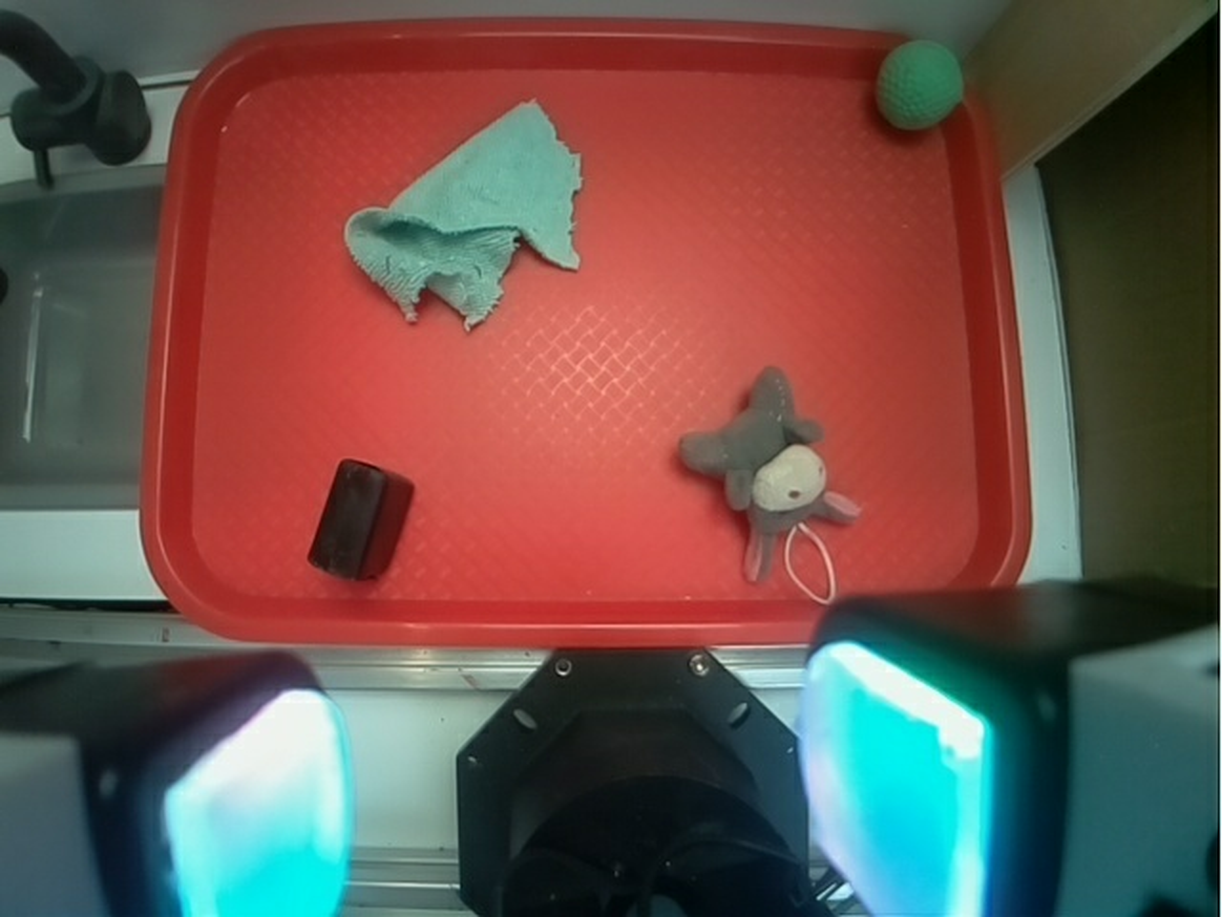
Q: Who is nearer to the camera, the grey plush toy near column 776, row 459 or the tray near column 631, row 285?
A: The grey plush toy
Q: Who is nearer to the camera, the box near column 361, row 518 or the crumpled teal cloth near column 466, row 222?
A: The box
Q: Work out how far the green ball near column 919, row 86 is from the camera's viewpoint. Measure in mm.
A: 308 millimeters
Q: For the log: distance between the green ball near column 919, row 86 and the crumpled teal cloth near column 466, row 222 (mm)?
A: 245 millimeters
Q: how wide the green ball near column 919, row 86 is (mm)?
A: 45 millimeters
